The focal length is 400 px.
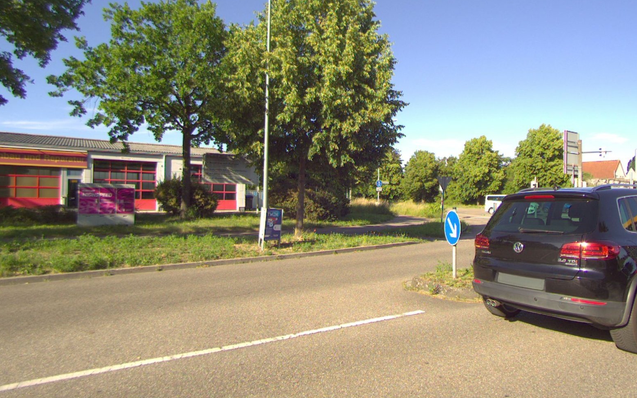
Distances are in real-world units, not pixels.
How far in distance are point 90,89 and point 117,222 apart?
549cm

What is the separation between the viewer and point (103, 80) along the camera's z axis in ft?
54.9

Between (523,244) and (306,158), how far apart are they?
38.9 ft

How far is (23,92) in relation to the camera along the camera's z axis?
1069 centimetres

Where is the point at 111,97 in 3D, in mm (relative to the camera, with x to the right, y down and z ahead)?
(-8491, -3991, 16937)

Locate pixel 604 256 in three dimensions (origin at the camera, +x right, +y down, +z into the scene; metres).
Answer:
(2.72, 0.53, 3.69)

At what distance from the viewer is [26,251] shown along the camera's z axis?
913cm

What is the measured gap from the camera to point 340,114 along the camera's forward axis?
39.5 feet

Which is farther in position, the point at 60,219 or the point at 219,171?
the point at 219,171

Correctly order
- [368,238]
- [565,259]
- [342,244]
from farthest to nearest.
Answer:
[368,238] > [342,244] > [565,259]

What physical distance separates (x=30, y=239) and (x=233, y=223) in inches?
305

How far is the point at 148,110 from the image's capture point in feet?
54.9

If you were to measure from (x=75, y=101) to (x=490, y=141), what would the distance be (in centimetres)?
6720

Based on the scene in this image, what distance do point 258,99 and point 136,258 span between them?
20.4 ft

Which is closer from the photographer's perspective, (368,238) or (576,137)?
(368,238)

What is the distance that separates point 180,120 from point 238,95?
8007 millimetres

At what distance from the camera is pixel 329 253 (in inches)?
452

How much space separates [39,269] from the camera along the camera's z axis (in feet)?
27.7

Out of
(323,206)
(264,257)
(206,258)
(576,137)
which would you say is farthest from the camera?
(576,137)

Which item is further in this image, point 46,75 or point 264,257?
point 46,75

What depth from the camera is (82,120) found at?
653 inches

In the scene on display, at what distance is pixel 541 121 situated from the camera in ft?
198

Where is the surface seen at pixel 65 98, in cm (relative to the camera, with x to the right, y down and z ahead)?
(-1039, -398, 1706)
